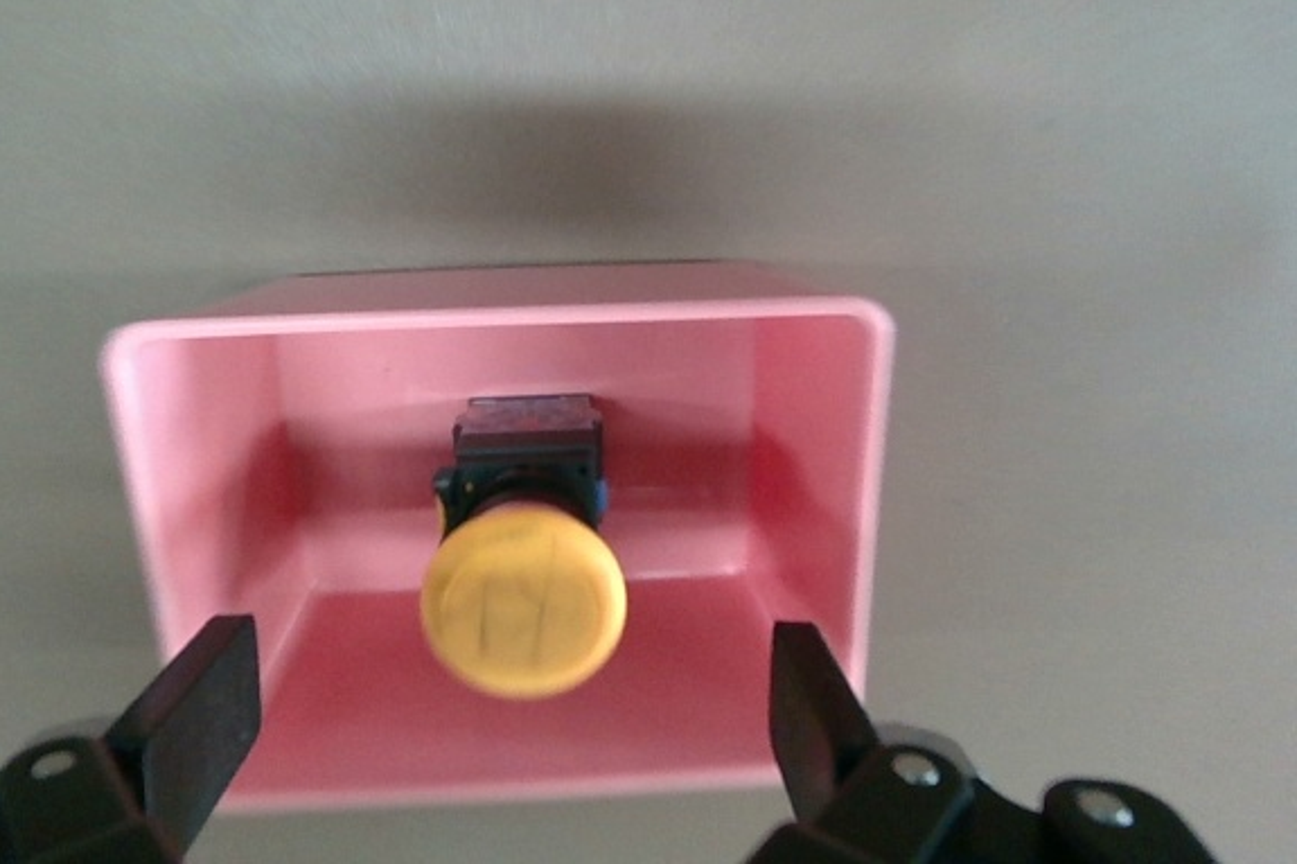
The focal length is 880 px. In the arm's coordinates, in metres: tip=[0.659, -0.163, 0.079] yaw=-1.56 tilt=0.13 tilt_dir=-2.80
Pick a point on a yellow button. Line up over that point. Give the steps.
Yellow button: at (522, 598)
Spot straight below the gripper: (523, 643)
Offset right in the image ≈ 0.000 m
Offset up in the image ≈ 0.010 m
Image right, in the arm's axes = (cos(yaw), sin(yaw)) = (cos(-1.56), sin(-1.56)) = (0.011, -1.000)
Image up, in the arm's axes = (-sin(yaw), cos(yaw)) = (1.000, 0.011)
Move = offset right * image right + offset up * image up = 0.000 * (0.011, -1.000) + 0.010 * (1.000, 0.011) = (0.010, 0.000) m
New position = tip + move = (0.659, -0.163) + (0.010, 0.000) = (0.669, -0.163) m
Length of the move = sqrt(0.010^2 + 0.000^2) = 0.010 m
Lined up before the move (within 0.02 m)? 0.010 < 0.02, so yes
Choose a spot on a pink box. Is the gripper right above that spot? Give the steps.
Pink box: at (283, 413)
Spot straight below the gripper: (523, 643)
Offset right in the image ≈ -0.065 m
Offset up in the image ≈ 0.019 m
Image right, in the arm's axes = (cos(yaw), sin(yaw)) = (cos(-1.56), sin(-1.56)) = (0.011, -1.000)
Image up, in the arm's axes = (-sin(yaw), cos(yaw)) = (1.000, 0.011)
Move = offset right * image right + offset up * image up = -0.065 * (0.011, -1.000) + 0.019 * (1.000, 0.011) = (0.018, 0.065) m
New position = tip + move = (0.659, -0.163) + (0.018, 0.065) = (0.677, -0.098) m
Length of the move = sqrt(0.018^2 + 0.065^2) = 0.067 m
Lined up (within 0.02 m)? 0.067 >= 0.02, so no
